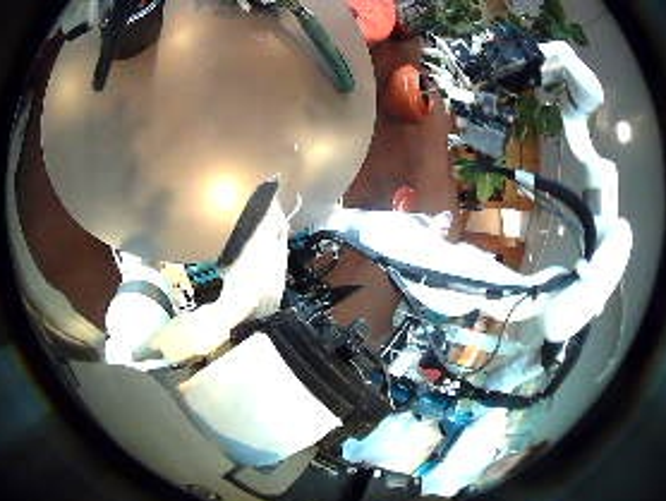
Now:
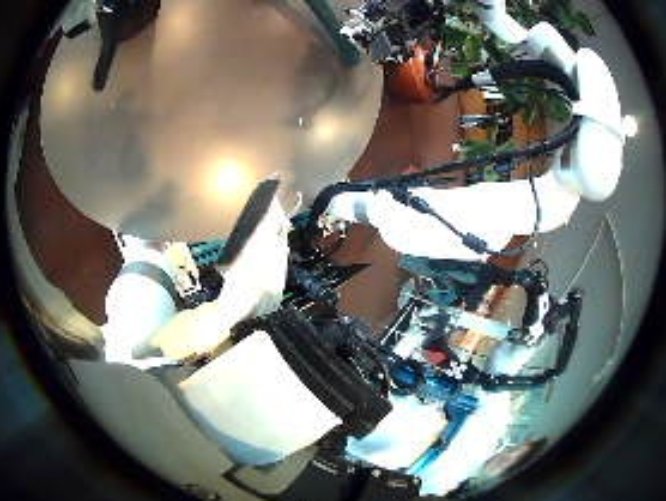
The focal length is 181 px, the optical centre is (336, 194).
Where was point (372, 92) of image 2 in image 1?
[366, 113]
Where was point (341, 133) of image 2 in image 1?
[337, 152]
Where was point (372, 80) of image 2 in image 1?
[366, 101]
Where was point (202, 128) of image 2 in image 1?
[202, 145]
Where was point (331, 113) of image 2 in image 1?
[327, 134]
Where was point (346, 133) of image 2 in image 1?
[342, 152]
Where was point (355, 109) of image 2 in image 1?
[351, 129]
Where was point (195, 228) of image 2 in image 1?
[192, 246]
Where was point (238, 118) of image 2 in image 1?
[237, 138]
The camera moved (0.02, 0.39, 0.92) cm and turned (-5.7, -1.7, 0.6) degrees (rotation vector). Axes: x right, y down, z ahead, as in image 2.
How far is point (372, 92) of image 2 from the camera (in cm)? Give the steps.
In image 1: (366, 113)
Lens distortion: too large to triangulate
Depth by eye ≈ 50.0 cm
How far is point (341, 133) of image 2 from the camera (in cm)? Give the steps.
In image 1: (337, 152)
Lens distortion: small
Corrected for the turn = (337, 152) rotated by (5.7, 1.7, -0.6) degrees = (342, 132)
Shift in x = 342 - 341 = 1 px, too small to triangulate
Depth by eye ≈ 43.1 cm
